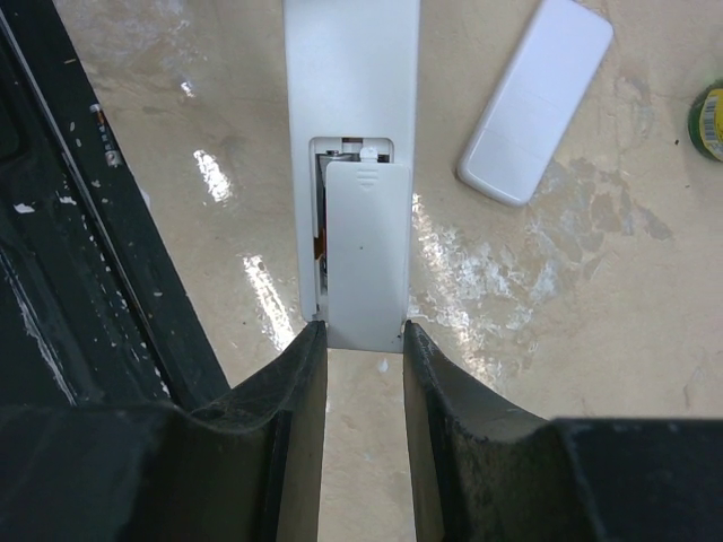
Point x=288, y=142: how much farther than point x=360, y=57, in inches? No need to be exact. Tell me briefly.
Answer: Point x=288, y=142 is farther by 7 inches.
Is it point x=539, y=157 or point x=430, y=508 that's closer to the camera? Tell me briefly.
Answer: Point x=430, y=508 is closer.
depth from camera for point x=258, y=490
Use inches. No need to be exact. Tell me briefly.
Answer: Its depth is about 2 inches.
What's the distance from my viewpoint to point x=244, y=495, in inches? No need to be exact. Tell me briefly.
Answer: Depth: 2 inches.
Q: distance between point x=467, y=32 and point x=288, y=142, in inches? No need to be exact. Tell me briefly.
Answer: About 6 inches.
Point x=244, y=495 and point x=360, y=57: distance, in inches? No need to be exact. Tell me briefly.
Answer: Around 4 inches, point to point.
